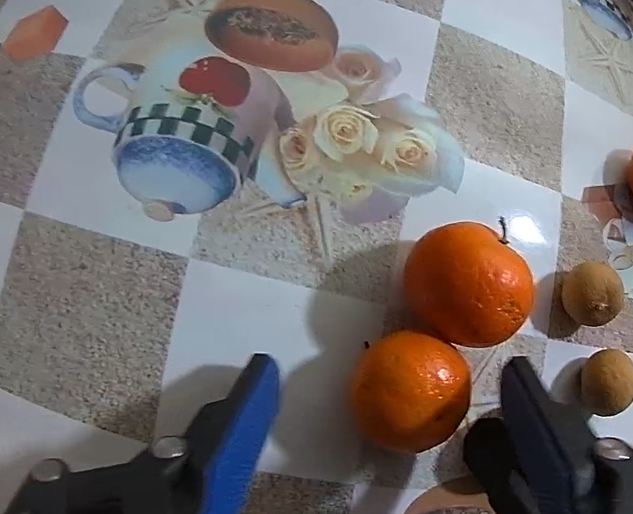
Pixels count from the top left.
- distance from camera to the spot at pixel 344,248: 6 inches
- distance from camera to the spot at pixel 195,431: 3 inches
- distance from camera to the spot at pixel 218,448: 3 inches
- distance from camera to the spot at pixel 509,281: 4 inches
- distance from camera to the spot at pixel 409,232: 6 inches
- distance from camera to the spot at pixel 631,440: 6 inches
